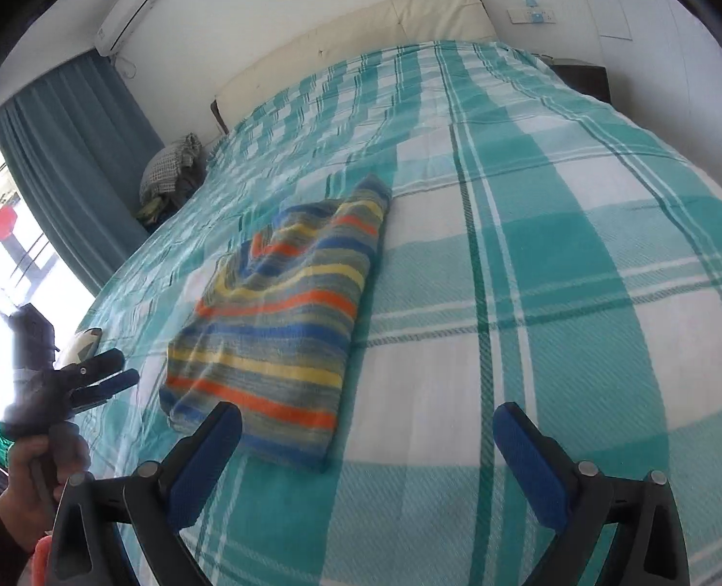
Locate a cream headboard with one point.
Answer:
(362, 40)

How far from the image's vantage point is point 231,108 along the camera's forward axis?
149.2 cm

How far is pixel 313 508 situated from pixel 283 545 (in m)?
0.03

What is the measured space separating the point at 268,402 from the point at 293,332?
4.7 cm

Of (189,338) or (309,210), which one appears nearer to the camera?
(189,338)

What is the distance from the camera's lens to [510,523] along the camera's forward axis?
0.08 m

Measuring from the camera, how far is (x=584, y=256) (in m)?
0.15

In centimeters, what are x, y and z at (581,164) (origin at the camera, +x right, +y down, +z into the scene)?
(19.8, -12.2, 19.7)

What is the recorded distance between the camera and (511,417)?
0.266 feet

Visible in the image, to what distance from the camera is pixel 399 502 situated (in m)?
0.11

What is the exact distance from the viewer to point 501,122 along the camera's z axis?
1.078 feet

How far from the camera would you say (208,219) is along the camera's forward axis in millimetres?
679

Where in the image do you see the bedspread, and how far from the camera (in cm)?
(555, 277), 14.9 cm

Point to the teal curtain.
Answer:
(71,166)

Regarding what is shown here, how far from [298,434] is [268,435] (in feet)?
0.07

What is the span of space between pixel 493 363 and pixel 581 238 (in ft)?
0.36

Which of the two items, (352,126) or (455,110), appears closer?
(455,110)

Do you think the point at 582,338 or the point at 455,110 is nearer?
the point at 582,338

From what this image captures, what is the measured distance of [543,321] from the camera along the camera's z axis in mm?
136

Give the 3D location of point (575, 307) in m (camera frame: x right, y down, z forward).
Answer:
(0.116, 0.005, 0.131)
